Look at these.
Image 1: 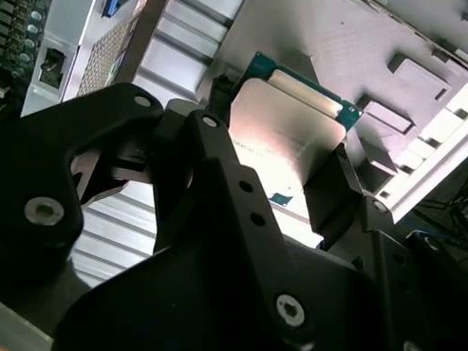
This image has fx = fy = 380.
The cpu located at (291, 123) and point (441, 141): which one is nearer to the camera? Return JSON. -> {"estimate": "cpu located at (291, 123)"}
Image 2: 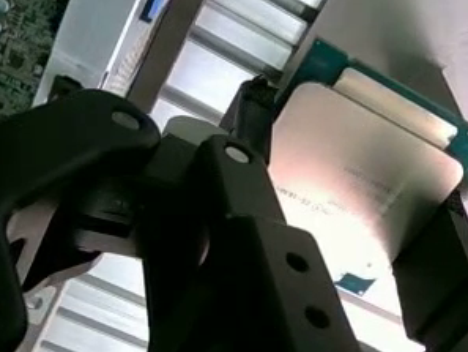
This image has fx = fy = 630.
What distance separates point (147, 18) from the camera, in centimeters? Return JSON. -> {"estimate_cm": 19.7}
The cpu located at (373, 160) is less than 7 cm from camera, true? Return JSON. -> {"estimate": false}
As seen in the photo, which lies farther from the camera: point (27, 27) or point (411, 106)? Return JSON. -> {"estimate": "point (27, 27)"}
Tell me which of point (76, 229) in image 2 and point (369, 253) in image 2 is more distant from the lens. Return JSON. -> {"estimate": "point (369, 253) in image 2"}
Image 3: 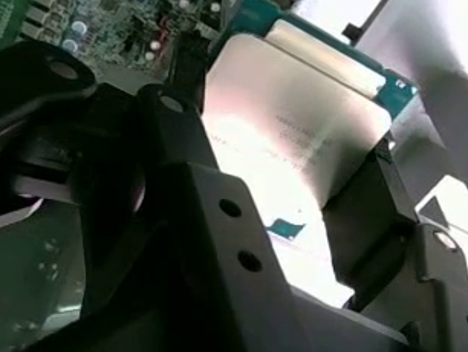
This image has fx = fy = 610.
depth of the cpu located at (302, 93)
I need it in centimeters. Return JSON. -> {"estimate_cm": 14.0}
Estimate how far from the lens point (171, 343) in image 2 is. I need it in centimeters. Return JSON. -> {"estimate_cm": 9.5}
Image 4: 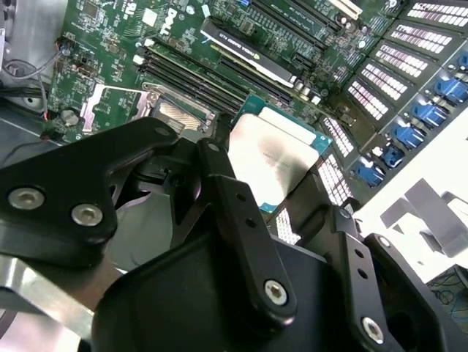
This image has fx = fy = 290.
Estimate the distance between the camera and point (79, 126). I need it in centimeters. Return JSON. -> {"estimate_cm": 34.9}
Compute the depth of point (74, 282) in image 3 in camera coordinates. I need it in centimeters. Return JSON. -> {"estimate_cm": 29.3}
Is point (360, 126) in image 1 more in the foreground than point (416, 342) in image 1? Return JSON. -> {"estimate": false}
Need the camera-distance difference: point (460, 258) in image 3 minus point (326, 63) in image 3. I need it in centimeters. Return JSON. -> {"estimate_cm": -2.1}
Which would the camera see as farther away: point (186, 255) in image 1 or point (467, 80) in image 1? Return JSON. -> {"estimate": "point (467, 80) in image 1"}
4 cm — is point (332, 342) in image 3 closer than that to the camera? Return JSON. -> {"estimate": false}
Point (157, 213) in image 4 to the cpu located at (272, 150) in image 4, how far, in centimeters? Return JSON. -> {"estimate_cm": 24.3}
